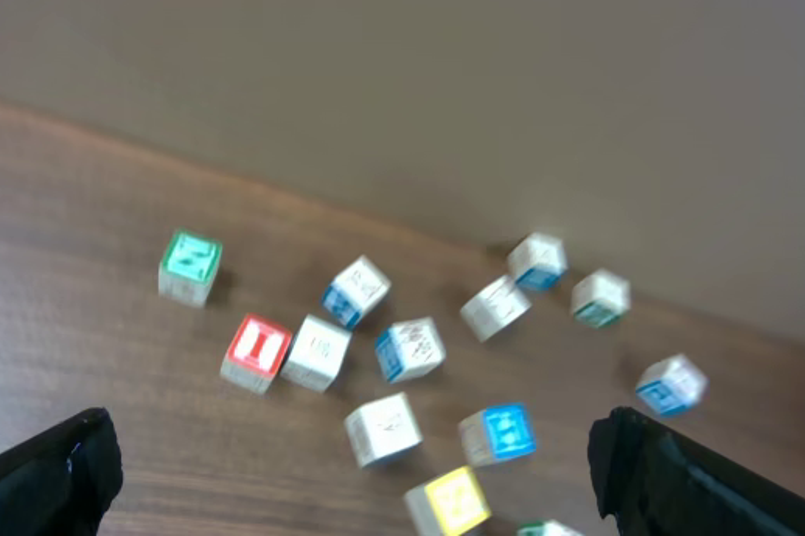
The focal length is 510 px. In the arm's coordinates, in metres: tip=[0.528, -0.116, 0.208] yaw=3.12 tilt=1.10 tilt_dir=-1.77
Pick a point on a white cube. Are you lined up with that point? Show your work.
White cube: pixel (381, 426)
Where the gripper would land, going straight down: below the picture
Error right in the picture ≈ 0.076 m
Error up in the picture ≈ 0.061 m
Picture right, in the arm's axes = (cos(yaw), sin(yaw)) = (cos(3.12), sin(3.12)) = (-1.000, 0.022)
Picture up, in the arm's axes = (-sin(yaw), cos(yaw)) = (-0.022, -1.000)
Move = error right * picture right + error up * picture up = 0.076 * (-1.000, 0.022) + 0.061 * (-0.022, -1.000) = (-0.077, -0.059) m
New position = tip + move = (0.528, -0.116) + (-0.077, -0.059) = (0.451, -0.175) m
Length of the move = sqrt((-0.077)^2 + (-0.059)^2) = 0.097 m
Lined up (within 0.02 m)? 0.097 >= 0.02, so no
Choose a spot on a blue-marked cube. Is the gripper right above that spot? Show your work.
Blue-marked cube: pixel (494, 429)
Where the gripper would land, going straight down: below the picture
Error right in the picture ≈ 0.152 m
Error up in the picture ≈ 0.066 m
Picture right, in the arm's axes = (cos(yaw), sin(yaw)) = (cos(3.12), sin(3.12)) = (-1.000, 0.022)
Picture up, in the arm's axes = (-sin(yaw), cos(yaw)) = (-0.022, -1.000)
Move = error right * picture right + error up * picture up = 0.152 * (-1.000, 0.022) + 0.066 * (-0.022, -1.000) = (-0.153, -0.063) m
New position = tip + move = (0.528, -0.116) + (-0.153, -0.063) = (0.375, -0.179) m
Length of the move = sqrt((-0.153)^2 + (-0.063)^2) = 0.165 m
Lined up (within 0.02 m)? 0.165 >= 0.02, so no
